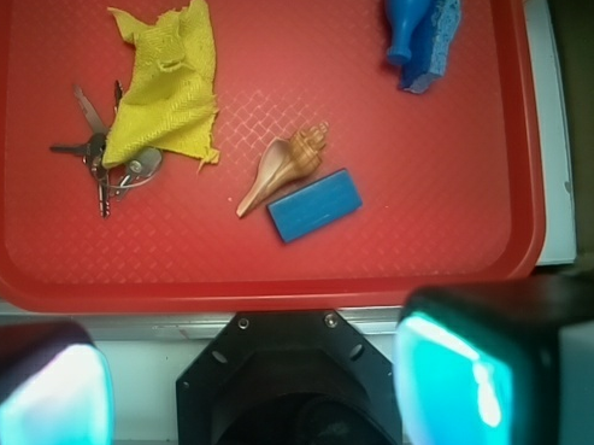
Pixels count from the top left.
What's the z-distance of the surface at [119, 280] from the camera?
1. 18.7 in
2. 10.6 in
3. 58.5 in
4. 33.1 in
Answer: 2
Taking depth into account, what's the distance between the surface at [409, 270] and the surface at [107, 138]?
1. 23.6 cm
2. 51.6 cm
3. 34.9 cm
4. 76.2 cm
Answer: 1
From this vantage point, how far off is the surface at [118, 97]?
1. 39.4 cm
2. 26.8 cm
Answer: 2
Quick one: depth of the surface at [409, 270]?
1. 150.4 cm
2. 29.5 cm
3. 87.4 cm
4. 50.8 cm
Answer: 2
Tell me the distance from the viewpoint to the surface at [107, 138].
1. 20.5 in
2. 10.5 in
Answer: 2
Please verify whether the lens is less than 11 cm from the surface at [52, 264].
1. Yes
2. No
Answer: 2
